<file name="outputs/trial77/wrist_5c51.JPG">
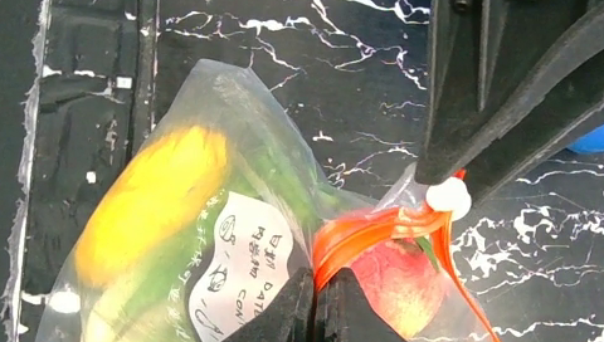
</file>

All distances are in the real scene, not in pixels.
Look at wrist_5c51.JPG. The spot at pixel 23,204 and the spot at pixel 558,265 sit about 17.1 in from each other.
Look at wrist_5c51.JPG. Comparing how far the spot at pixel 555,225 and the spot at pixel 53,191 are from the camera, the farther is the spot at pixel 555,225.
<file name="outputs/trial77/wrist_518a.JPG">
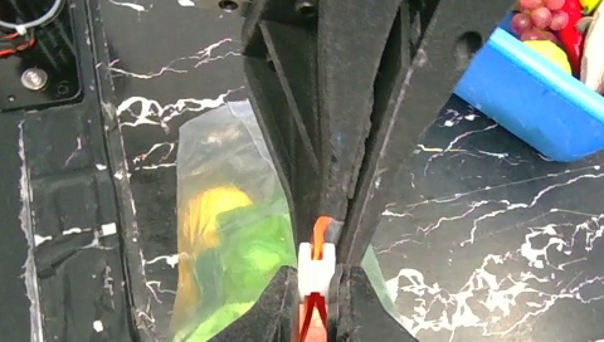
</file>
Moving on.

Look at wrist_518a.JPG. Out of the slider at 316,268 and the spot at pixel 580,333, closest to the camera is the slider at 316,268.
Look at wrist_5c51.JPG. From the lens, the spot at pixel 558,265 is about 18.5 in away.
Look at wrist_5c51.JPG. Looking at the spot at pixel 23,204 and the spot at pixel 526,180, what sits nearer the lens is the spot at pixel 23,204.
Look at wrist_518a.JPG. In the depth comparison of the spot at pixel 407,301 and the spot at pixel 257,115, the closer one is the spot at pixel 257,115.
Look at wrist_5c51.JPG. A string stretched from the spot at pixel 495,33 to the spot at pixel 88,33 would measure 12.8 in.
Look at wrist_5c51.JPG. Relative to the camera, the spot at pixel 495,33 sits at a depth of 8.1 in.
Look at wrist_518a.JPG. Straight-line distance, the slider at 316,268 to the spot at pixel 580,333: 15.0 in.
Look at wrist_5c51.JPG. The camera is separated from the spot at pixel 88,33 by 16.9 in.
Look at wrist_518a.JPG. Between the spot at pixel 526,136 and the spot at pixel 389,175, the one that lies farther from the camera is the spot at pixel 526,136.
